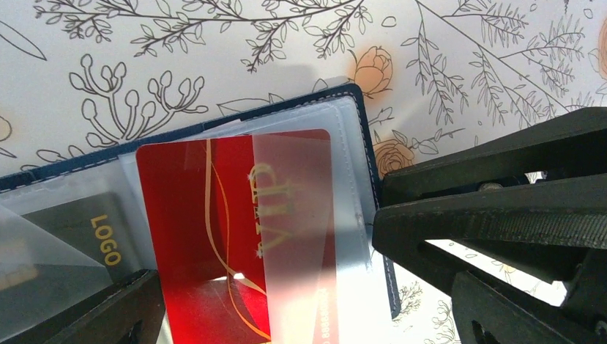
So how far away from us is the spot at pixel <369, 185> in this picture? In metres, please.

0.11

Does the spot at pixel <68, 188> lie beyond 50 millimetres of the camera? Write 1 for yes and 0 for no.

1

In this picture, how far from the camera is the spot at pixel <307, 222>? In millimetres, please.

99

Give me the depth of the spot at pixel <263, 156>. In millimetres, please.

91

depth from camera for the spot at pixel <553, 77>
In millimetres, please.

166

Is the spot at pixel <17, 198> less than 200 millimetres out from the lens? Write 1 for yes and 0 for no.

1

